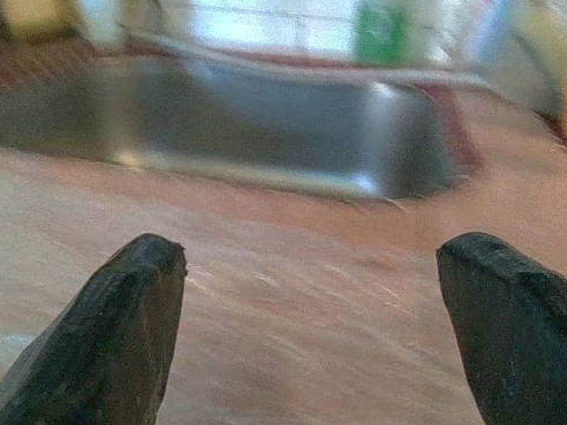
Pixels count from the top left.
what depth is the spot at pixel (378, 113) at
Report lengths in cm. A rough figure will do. ~53 cm.
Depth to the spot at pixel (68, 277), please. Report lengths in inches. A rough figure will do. ~7 in.
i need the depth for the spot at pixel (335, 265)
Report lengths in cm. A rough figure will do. ~18 cm.
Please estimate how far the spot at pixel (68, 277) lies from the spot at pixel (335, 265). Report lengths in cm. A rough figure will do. ~10 cm.
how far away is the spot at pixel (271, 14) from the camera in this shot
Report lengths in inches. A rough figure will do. ~24 in.
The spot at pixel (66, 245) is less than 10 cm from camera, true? No.
